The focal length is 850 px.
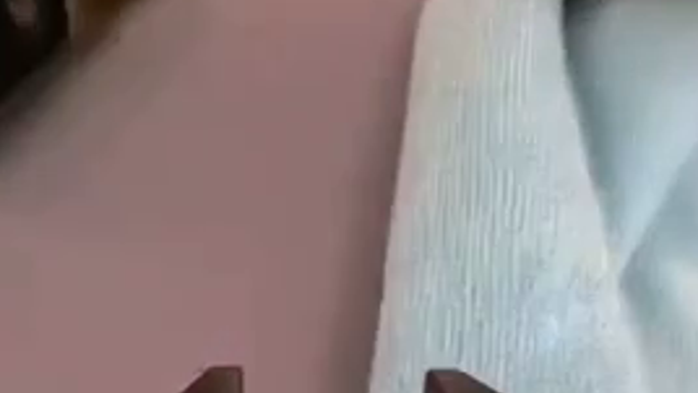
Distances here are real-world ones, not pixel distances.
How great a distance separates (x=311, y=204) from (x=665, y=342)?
91 mm

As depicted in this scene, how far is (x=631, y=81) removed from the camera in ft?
0.808

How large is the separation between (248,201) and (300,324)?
3.5 centimetres

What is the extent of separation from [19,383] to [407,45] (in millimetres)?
152

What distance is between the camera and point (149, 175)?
7.97 inches

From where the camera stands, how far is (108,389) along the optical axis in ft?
0.546

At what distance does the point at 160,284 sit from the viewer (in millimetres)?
185

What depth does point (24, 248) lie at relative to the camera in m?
0.181

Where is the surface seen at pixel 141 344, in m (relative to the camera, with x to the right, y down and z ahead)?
(-0.044, 0.032, 0.175)

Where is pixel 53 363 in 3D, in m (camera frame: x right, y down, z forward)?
(-0.061, 0.034, 0.167)

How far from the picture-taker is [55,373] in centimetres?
16.5

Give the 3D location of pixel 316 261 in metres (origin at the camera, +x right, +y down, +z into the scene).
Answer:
(-0.008, 0.016, 0.201)

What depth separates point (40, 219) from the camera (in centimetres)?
18.6

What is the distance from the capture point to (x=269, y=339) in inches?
7.27

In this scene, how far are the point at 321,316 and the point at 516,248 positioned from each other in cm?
4.6

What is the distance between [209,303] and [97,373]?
0.030m

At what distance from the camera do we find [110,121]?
0.686 feet
